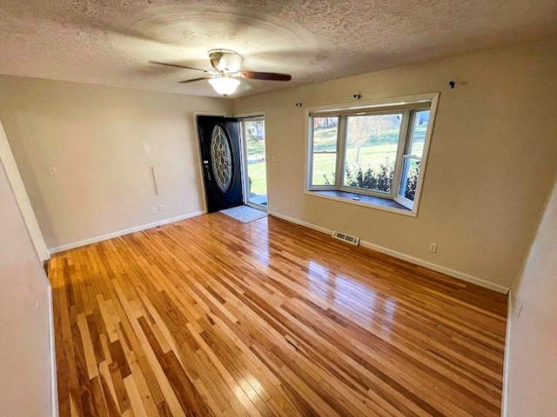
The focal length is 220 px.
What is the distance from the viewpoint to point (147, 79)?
289cm

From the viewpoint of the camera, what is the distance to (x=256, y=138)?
16.5ft

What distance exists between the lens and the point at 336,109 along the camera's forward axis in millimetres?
3121

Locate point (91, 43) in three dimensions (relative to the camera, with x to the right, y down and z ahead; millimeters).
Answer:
(-1465, -1301, 1743)

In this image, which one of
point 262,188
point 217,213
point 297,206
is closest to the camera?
point 297,206

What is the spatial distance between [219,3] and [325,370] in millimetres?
2418

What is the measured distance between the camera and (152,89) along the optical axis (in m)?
3.55

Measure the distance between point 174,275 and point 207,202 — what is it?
231cm

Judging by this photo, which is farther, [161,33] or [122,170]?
[122,170]

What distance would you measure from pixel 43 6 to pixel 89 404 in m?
2.35

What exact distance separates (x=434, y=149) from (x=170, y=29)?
2668mm

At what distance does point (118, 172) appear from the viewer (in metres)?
3.55

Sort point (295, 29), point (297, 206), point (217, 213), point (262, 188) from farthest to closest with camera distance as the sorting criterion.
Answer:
point (262, 188) → point (217, 213) → point (297, 206) → point (295, 29)

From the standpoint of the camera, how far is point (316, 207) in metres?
3.75

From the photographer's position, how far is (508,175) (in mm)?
2039

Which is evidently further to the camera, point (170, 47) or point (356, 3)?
point (170, 47)

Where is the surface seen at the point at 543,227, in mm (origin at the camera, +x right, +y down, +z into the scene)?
(2060, 145, 1727)

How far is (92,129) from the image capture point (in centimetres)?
322

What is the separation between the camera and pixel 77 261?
3004 mm

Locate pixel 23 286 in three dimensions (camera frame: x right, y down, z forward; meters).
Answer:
(-1.65, 0.50, 1.44)

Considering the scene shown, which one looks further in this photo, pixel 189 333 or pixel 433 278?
pixel 433 278

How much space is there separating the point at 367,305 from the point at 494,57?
2.49 metres

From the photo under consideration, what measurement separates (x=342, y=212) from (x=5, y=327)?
3307 mm
